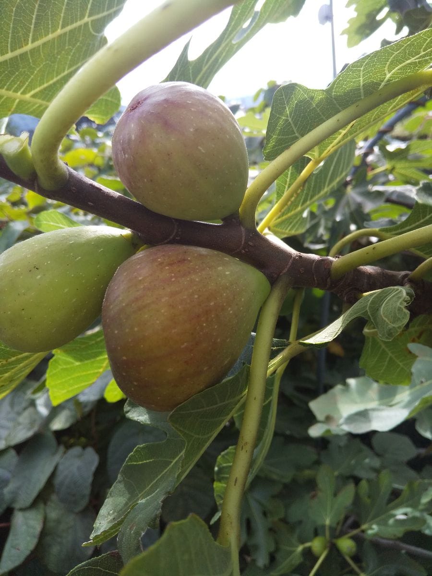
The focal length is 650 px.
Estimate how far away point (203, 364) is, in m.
0.20
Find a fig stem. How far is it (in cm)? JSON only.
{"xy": [250, 420], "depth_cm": 20.4}
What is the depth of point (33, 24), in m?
0.22
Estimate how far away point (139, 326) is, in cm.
19.7
